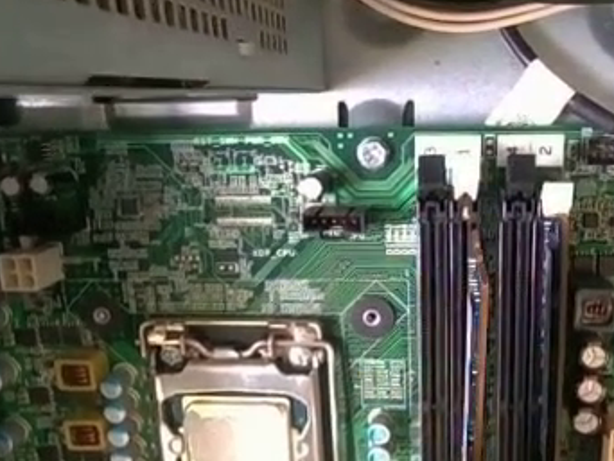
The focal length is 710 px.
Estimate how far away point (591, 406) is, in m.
0.184
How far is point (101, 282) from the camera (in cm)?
19.3
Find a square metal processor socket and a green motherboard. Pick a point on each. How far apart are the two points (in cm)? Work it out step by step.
Square metal processor socket: at (237, 460), depth ≈ 19.8 cm
Green motherboard: at (153, 334), depth ≈ 19.2 cm
Gap across the image ≈ 4.2 cm
Depth gap = 19.8 − 19.2 = 0.6 cm
Total distance = √(gap across the image² + depth gap²) = √(4.2² + 0.6²) = 4.2 cm
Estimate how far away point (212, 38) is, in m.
0.101
